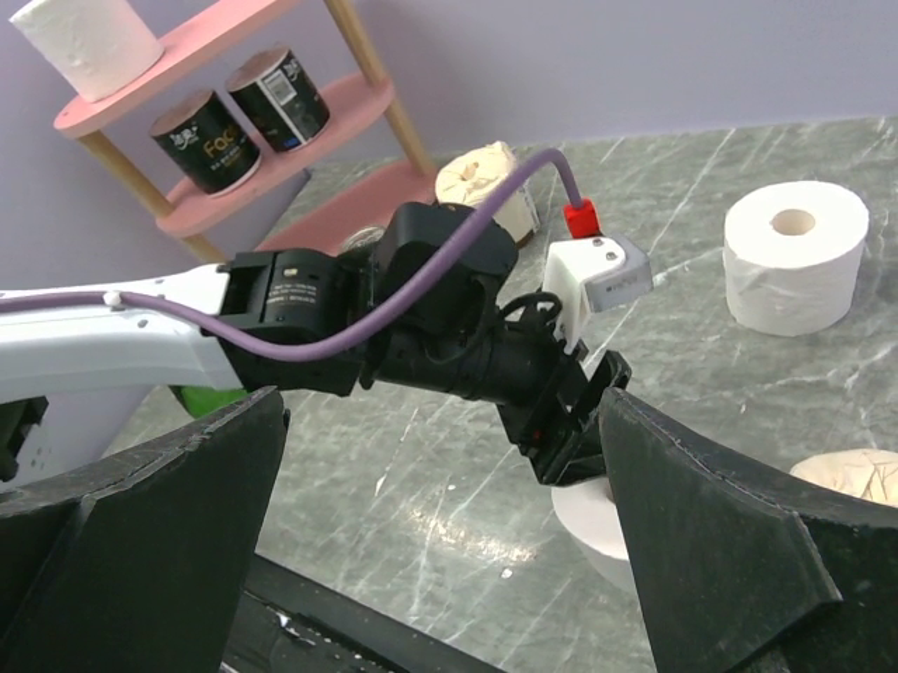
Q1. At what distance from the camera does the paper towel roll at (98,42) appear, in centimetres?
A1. Estimated at 60.7 centimetres.

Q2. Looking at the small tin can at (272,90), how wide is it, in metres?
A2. Just about 0.094 metres.

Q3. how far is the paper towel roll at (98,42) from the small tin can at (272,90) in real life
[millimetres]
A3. Roughly 187 millimetres in a straight line.

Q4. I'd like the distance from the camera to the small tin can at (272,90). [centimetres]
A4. About 69.2 centimetres.

